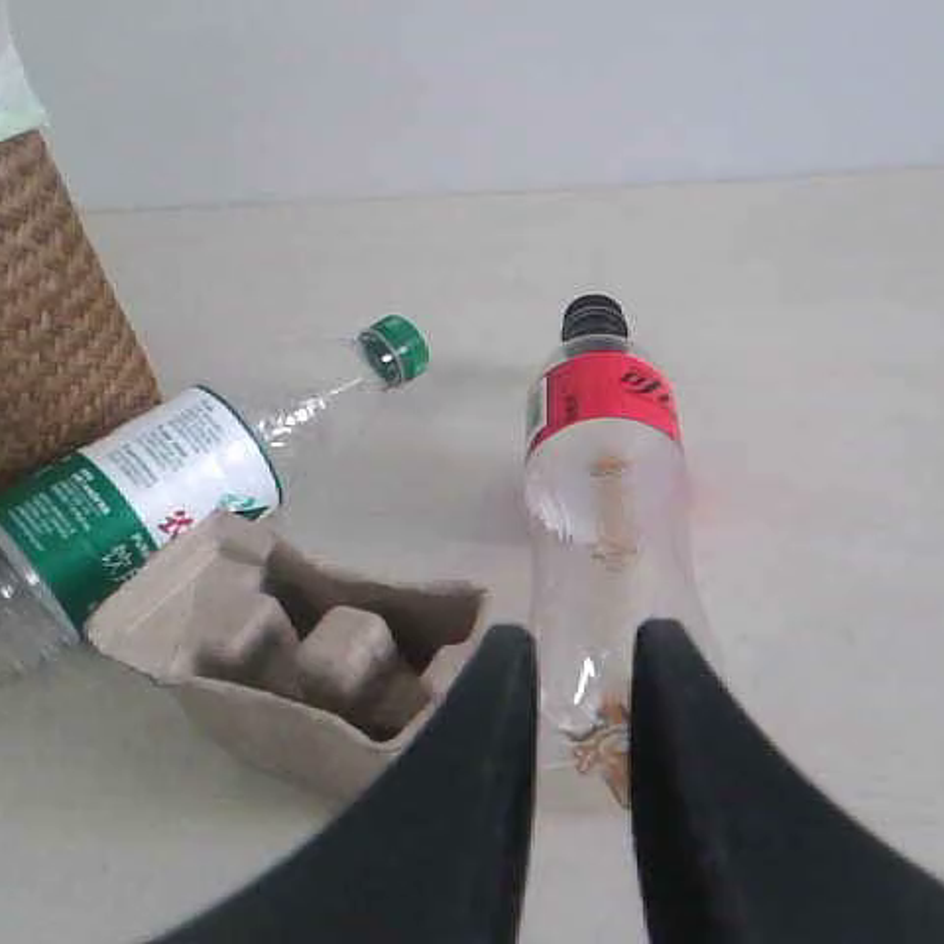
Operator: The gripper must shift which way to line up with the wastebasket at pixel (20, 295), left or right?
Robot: left
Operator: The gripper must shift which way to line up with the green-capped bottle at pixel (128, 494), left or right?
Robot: left
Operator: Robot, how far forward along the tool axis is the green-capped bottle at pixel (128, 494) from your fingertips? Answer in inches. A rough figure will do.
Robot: approximately 9 in
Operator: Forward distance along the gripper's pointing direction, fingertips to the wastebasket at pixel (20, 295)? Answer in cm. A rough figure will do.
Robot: approximately 29 cm
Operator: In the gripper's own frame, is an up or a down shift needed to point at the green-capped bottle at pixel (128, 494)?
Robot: down
